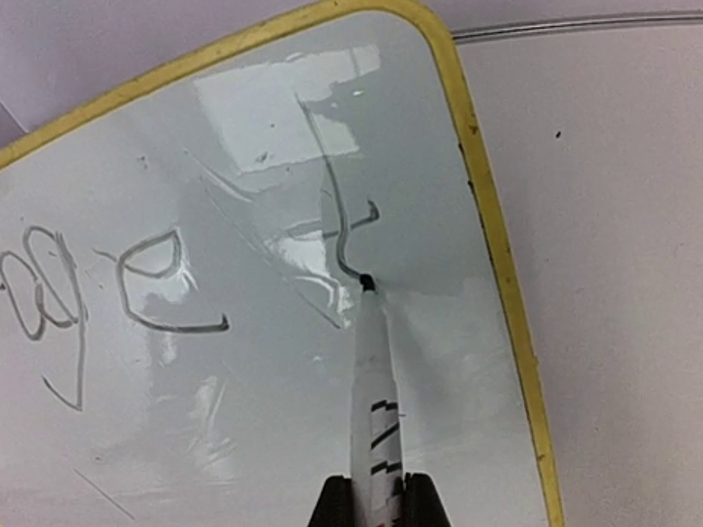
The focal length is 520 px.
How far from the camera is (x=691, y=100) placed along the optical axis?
1.028 feet

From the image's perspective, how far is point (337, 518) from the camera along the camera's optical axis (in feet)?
0.255

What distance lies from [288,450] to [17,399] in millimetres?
118

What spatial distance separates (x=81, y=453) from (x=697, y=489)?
10.57 inches

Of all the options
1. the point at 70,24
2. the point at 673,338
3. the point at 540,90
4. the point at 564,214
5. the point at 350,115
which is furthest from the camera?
the point at 70,24

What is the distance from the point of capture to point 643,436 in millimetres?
211

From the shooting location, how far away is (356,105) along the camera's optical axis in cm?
11.8

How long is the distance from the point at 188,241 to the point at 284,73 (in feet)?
0.174

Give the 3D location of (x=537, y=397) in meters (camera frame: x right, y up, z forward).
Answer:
(0.055, -0.041, 0.147)

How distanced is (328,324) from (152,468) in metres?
0.104

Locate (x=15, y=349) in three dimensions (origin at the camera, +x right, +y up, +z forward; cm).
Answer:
(-12.7, -3.4, 16.9)

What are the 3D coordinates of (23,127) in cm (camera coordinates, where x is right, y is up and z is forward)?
(-58.3, 22.9, 77.9)

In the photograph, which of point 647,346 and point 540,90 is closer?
point 647,346

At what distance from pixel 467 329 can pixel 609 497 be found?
0.137 metres

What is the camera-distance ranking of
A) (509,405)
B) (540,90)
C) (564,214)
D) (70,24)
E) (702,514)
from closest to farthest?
1. (509,405)
2. (702,514)
3. (564,214)
4. (540,90)
5. (70,24)

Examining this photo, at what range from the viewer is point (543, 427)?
152 mm

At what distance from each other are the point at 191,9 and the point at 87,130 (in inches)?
19.72

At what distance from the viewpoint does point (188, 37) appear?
22.68 inches

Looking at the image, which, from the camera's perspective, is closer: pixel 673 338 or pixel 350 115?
pixel 350 115

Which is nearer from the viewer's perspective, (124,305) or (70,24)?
(124,305)

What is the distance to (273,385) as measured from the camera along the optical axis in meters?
0.156

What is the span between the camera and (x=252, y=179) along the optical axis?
0.424 feet

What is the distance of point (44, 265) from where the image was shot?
15.0cm
